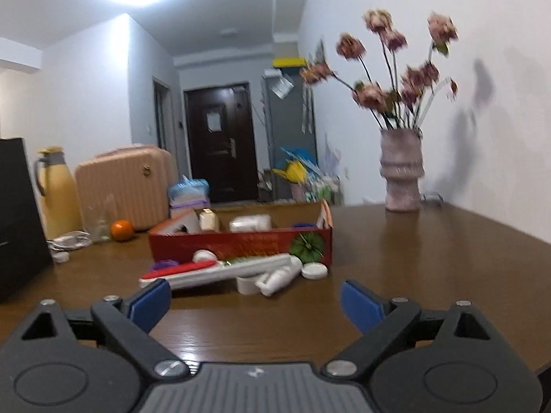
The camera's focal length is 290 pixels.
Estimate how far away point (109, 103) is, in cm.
271.9
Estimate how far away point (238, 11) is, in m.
2.956
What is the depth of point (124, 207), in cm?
78.8
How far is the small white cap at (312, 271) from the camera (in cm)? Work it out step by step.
Real span ≈ 4.1 cm
Edges: (301, 271), (327, 271)
Span in pixels = 327 - 301 = 26 px
Distance = focal length * real span / span in pixels = 290 * 4.1 / 26 = 45.7 cm
